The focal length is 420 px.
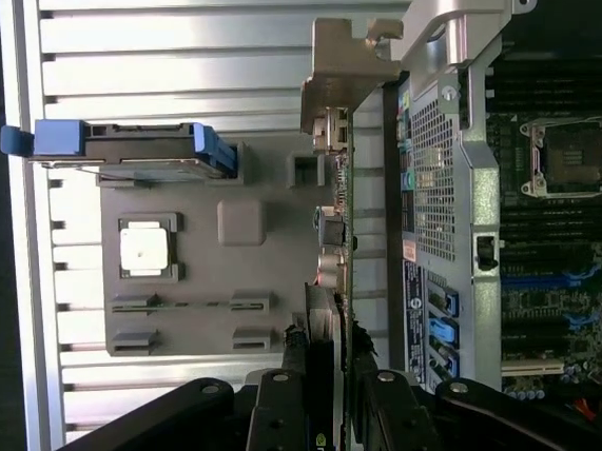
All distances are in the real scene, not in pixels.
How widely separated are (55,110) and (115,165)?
20.5 centimetres

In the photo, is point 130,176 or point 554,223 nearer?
point 130,176

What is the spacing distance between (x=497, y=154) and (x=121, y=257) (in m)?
0.360

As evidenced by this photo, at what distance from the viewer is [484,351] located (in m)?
0.240

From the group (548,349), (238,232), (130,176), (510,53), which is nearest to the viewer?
(238,232)

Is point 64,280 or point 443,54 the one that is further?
point 64,280

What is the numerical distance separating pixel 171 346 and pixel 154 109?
228 mm

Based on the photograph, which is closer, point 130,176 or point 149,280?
point 130,176

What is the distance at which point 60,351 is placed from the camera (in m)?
0.409

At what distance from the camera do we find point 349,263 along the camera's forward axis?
14.5 cm

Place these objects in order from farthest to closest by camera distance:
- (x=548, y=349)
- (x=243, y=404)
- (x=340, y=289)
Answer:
(x=548, y=349)
(x=340, y=289)
(x=243, y=404)

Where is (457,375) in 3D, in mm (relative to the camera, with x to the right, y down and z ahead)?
(101, 97, 266)

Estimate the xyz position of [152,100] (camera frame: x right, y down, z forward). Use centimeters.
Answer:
(-14.3, -12.0, 39.7)

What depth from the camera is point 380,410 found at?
90 millimetres

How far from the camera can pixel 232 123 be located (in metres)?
0.399

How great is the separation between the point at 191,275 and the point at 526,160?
1.098 feet

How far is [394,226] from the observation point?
0.387 metres

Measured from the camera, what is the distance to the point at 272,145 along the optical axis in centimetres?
39.6

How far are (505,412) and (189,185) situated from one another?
13.64 inches

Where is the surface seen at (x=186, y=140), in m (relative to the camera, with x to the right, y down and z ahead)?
(-0.068, -0.050, 0.245)

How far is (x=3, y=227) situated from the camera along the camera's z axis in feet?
4.611

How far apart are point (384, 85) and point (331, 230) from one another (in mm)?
271

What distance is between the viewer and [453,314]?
261 millimetres
